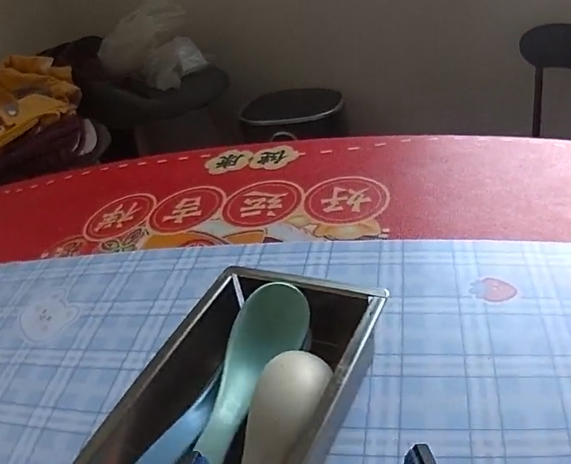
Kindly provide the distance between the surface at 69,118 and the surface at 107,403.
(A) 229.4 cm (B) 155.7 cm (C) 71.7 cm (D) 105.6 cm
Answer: C
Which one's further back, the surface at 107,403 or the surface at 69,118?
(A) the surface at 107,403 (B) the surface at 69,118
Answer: B
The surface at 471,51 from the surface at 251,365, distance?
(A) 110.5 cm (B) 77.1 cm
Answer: A
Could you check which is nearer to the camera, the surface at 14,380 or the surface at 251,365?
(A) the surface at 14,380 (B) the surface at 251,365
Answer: B
